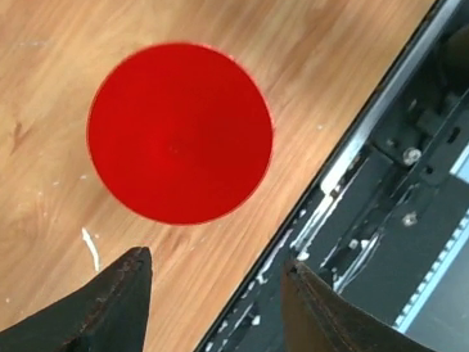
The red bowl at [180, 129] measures 8cm across.
